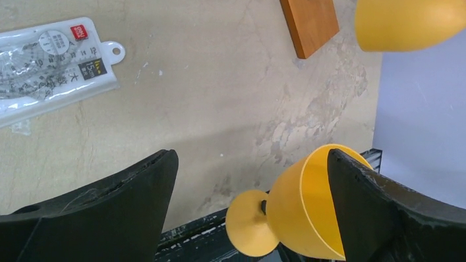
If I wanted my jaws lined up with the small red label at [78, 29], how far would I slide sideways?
18.8 cm to the left

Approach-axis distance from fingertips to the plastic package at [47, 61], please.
14.2 cm

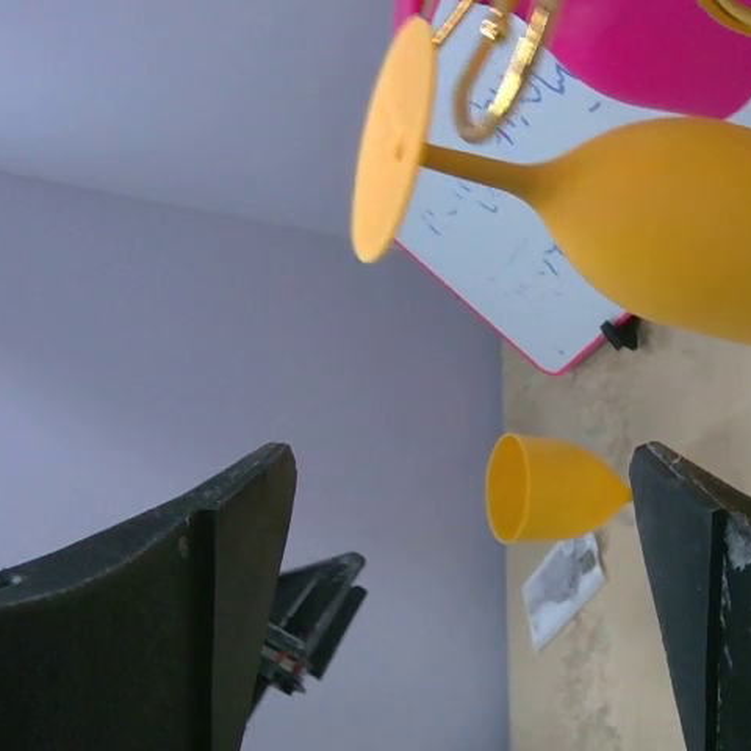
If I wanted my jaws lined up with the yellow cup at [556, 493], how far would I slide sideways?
6.6 cm to the right

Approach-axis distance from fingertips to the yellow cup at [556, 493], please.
17.0 cm

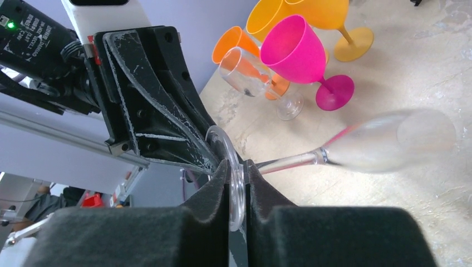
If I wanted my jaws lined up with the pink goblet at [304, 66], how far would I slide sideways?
9.3 cm to the right

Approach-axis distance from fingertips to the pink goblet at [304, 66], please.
21.5 cm

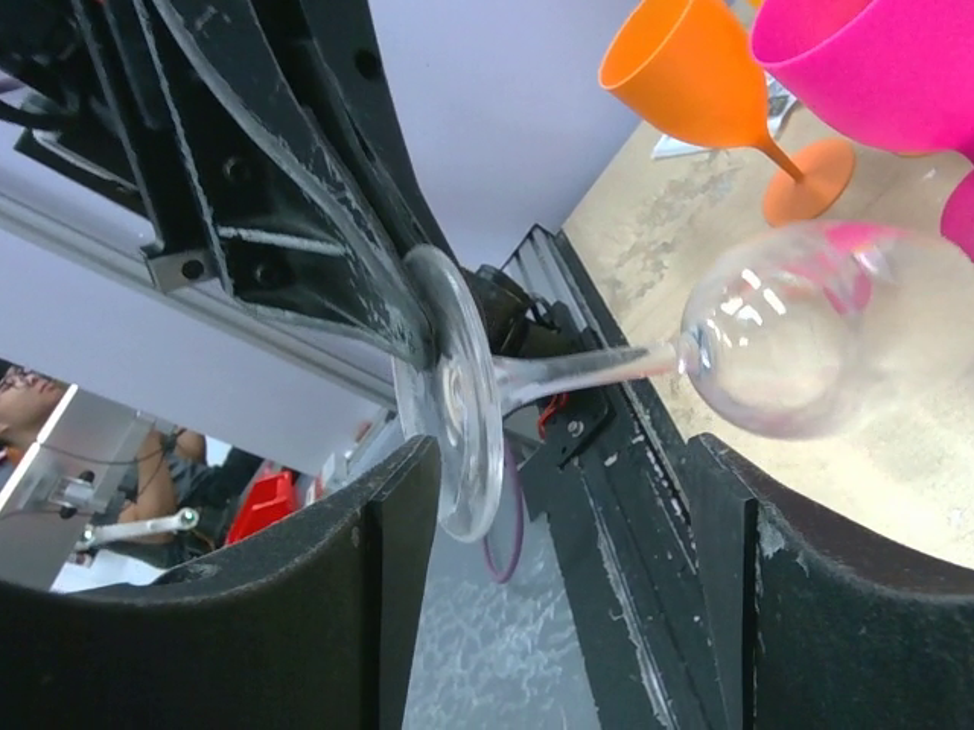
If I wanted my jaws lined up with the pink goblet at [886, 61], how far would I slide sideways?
12.2 cm to the right

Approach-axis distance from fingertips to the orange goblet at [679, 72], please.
28.9 cm

